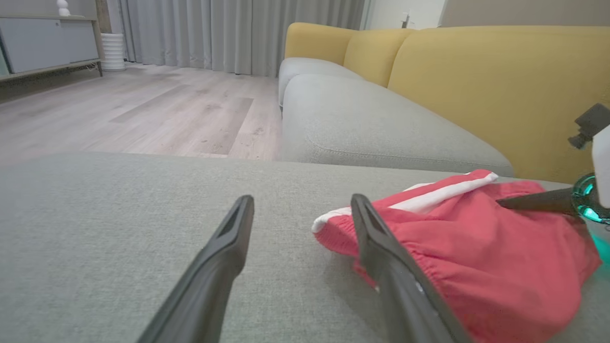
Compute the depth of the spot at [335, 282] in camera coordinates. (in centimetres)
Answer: Approximately 17.9 cm
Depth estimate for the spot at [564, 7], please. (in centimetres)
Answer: Approximately 85.8 cm
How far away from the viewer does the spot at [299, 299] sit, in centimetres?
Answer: Approximately 16.4 cm
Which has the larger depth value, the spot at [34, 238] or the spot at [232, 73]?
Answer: The spot at [232, 73]
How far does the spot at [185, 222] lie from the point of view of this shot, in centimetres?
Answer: Approximately 21.8 cm
